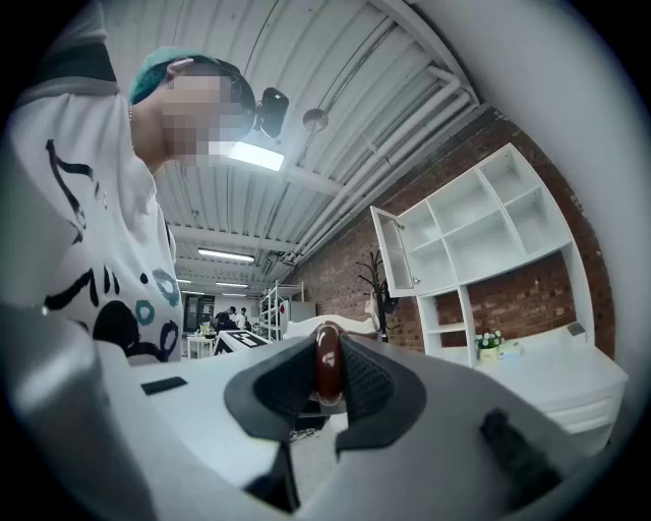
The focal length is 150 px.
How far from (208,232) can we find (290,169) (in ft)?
7.770

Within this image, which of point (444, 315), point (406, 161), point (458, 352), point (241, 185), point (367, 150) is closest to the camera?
point (458, 352)

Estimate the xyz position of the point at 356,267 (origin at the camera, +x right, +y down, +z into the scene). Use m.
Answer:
(0.395, 0.128, 2.064)

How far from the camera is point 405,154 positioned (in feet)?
4.045

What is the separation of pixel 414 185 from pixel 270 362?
183.7cm

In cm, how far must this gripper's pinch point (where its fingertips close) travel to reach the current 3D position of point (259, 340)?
17.3

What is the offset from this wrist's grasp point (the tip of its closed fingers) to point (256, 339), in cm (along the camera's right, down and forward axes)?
(-10.8, 7.9, 11.1)

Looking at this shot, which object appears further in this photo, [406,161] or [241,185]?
[241,185]

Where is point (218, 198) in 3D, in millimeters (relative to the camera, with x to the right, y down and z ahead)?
(-1757, -945, 2054)

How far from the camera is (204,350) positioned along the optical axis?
2732 mm

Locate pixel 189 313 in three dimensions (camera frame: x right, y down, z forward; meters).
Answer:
(-4.719, 1.922, 3.993)

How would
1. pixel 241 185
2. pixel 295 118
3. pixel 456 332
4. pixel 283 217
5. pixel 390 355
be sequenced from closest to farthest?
pixel 390 355
pixel 456 332
pixel 295 118
pixel 241 185
pixel 283 217

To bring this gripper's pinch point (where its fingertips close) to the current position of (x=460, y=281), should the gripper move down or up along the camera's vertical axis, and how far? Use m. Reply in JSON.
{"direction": "down", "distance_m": 0.094}

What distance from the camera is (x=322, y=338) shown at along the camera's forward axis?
0.098 metres

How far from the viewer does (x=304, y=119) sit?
946mm

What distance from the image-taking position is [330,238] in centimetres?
278.6

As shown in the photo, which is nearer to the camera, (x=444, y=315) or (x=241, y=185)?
(x=444, y=315)

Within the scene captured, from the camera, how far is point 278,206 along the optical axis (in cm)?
242.5

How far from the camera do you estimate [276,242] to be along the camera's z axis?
3364 millimetres

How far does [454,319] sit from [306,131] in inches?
86.79

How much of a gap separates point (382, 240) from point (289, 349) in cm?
99.0

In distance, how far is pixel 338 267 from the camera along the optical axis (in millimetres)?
2426

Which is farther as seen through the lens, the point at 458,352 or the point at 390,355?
the point at 458,352

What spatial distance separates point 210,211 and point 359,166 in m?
2.570

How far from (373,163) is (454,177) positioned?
0.774 m

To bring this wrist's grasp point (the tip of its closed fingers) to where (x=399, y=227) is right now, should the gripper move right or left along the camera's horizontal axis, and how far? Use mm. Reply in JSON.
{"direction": "right", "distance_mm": 583}

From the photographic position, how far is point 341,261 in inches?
94.25
